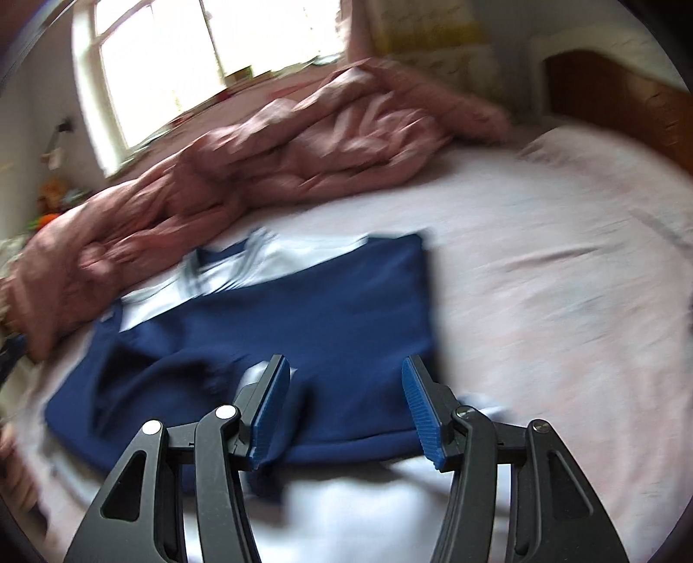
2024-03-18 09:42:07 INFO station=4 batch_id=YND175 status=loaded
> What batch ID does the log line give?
YND175
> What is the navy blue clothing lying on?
On the bed
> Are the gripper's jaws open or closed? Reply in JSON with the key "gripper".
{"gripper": "open"}
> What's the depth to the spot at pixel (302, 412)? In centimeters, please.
17.3 cm
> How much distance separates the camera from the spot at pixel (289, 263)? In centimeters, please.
33.3 cm
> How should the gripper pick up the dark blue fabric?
Pinch a fold and lift slowly
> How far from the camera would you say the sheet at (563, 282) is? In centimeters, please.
20.8 cm
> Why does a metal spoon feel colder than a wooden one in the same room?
Metal conducts heat away from your hand faster than wood does.
